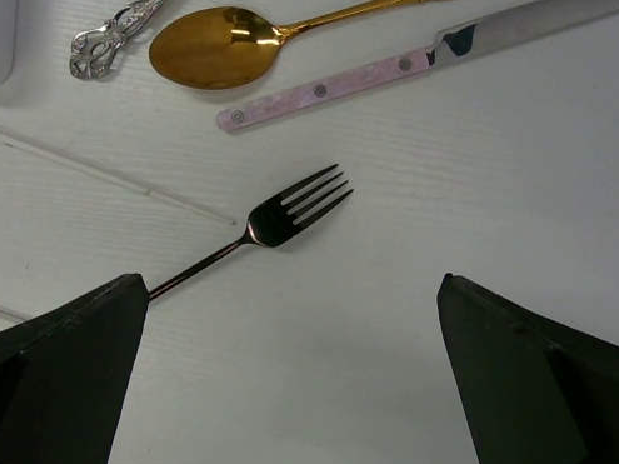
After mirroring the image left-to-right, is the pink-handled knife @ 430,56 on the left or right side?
Left
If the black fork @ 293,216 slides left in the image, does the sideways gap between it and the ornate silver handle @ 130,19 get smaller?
Yes
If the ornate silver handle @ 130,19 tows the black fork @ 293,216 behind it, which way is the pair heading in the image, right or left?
Left
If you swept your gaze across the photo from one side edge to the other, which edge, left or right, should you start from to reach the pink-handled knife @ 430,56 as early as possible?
Right
